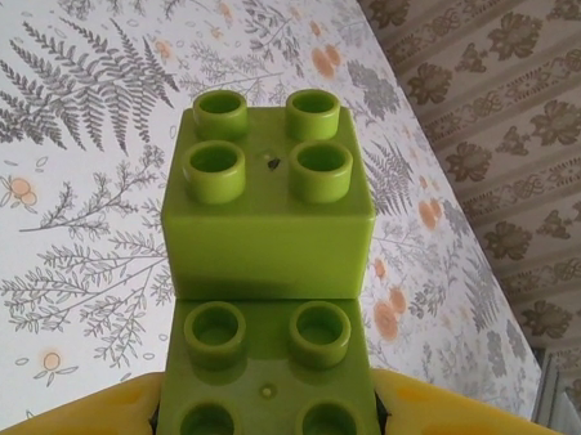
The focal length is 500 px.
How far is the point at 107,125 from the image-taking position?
12.69 inches

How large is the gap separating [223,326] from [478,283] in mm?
701

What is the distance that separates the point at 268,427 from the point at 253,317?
1.9 centimetres

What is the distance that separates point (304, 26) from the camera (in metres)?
0.599

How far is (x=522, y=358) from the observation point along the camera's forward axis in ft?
2.452

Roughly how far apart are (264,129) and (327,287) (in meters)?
0.029

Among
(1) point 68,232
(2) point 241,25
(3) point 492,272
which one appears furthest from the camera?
(3) point 492,272

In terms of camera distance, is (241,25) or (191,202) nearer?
(191,202)

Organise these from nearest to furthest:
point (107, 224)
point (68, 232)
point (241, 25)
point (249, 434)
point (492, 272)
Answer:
point (249, 434)
point (68, 232)
point (107, 224)
point (241, 25)
point (492, 272)

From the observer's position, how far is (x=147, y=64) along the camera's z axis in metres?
0.372

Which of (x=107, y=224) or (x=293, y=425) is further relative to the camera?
(x=107, y=224)

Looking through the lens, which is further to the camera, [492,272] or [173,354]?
[492,272]

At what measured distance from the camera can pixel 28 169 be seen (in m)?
0.269

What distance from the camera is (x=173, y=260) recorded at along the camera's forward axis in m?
0.077

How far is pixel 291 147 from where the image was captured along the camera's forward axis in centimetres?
8.4

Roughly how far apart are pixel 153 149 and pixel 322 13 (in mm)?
401

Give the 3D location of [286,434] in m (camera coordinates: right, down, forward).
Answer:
(-0.001, 0.030, 0.069)

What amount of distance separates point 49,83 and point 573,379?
2.852 ft

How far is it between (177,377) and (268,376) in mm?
14

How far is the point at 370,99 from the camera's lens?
0.668 m

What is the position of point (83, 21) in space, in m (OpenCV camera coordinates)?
(-0.144, -0.137, 0.338)

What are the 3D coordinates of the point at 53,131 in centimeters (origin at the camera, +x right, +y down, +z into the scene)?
(-14.2, -5.1, 29.0)

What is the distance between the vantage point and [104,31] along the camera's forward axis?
1.149ft
